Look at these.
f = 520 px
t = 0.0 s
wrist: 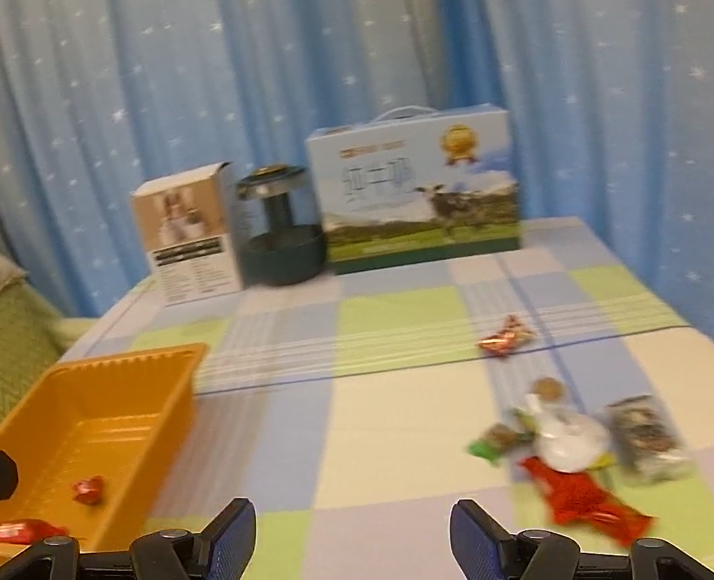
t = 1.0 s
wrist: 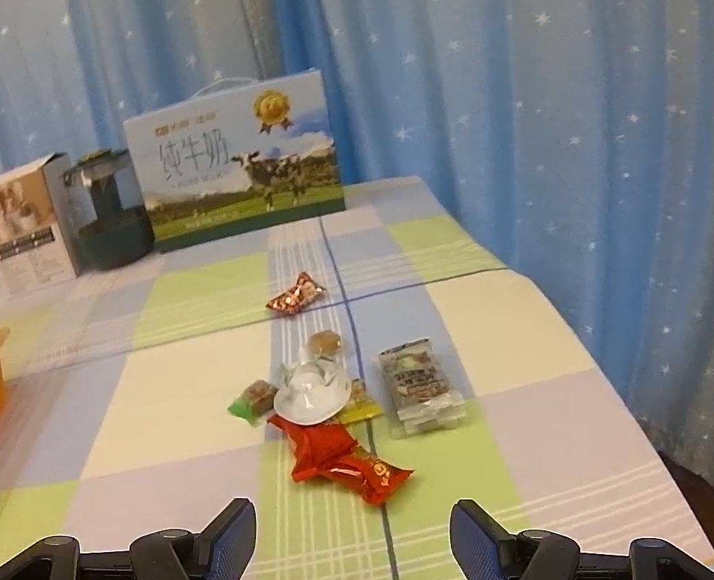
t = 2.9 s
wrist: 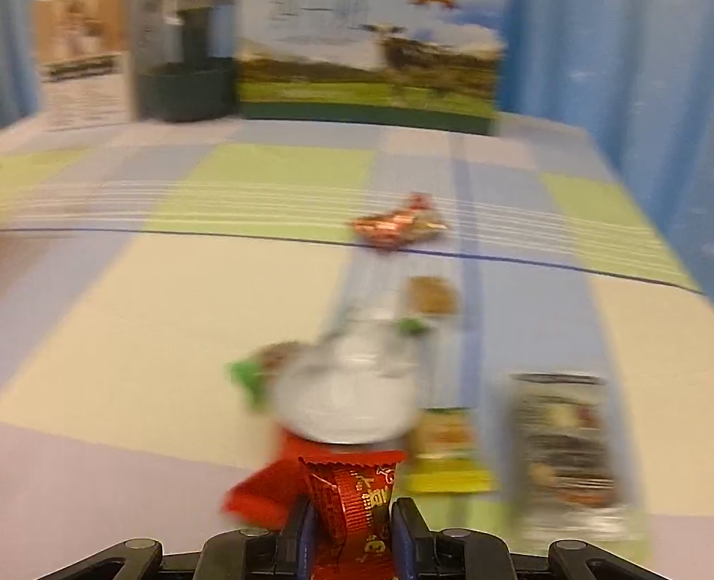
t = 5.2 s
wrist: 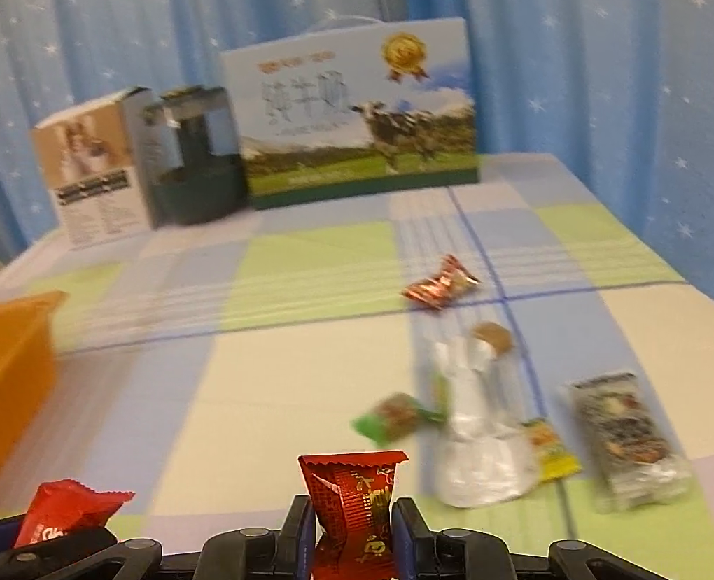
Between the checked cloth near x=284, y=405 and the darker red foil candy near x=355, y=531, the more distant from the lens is the checked cloth.
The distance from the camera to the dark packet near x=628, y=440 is 22.5 centimeters.
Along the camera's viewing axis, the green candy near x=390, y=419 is 27.8 centimeters out.
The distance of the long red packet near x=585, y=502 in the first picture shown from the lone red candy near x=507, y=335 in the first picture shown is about 22.5 centimeters.
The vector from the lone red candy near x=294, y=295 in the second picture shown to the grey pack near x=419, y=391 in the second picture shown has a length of 20.1 centimeters.
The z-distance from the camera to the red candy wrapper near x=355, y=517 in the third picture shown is 12.8 centimeters.
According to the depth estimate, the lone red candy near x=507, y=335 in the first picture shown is 50.4 centimeters from the camera.
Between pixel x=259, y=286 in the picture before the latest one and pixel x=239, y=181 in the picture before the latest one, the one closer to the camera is pixel x=259, y=286 in the picture before the latest one.
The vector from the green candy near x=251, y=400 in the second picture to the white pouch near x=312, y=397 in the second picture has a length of 6.2 centimeters.
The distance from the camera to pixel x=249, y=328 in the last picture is 40.2 centimeters.
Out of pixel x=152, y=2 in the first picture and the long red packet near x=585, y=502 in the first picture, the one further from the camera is pixel x=152, y=2 in the first picture.
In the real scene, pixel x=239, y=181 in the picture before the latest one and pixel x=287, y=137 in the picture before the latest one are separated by 11.9 centimeters, point to point.
